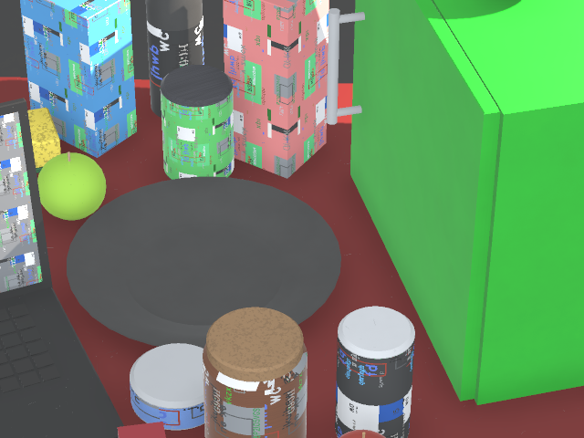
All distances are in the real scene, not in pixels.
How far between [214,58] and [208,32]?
3.73 inches

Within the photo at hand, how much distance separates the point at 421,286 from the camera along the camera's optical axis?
69.37 inches

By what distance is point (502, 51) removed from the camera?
1.571 metres

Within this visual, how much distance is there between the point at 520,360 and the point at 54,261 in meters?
0.482

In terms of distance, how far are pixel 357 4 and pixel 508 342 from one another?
38.5 centimetres

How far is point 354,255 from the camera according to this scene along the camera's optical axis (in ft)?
6.113

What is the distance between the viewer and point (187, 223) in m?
1.894

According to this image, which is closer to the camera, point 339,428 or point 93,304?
point 339,428

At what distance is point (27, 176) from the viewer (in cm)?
174.0

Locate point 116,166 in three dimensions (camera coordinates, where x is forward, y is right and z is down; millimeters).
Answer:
(1978, -186, -55)

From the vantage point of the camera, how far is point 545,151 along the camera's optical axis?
1.532 meters

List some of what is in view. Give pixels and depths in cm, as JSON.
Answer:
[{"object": "can", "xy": [197, 122], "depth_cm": 189.3}]

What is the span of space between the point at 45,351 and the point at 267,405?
0.900 ft

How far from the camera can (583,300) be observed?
1.648m

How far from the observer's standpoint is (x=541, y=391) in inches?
67.13

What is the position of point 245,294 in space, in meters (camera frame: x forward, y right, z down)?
(1.809, -0.045, 0.073)

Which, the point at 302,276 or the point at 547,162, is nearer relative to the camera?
the point at 547,162
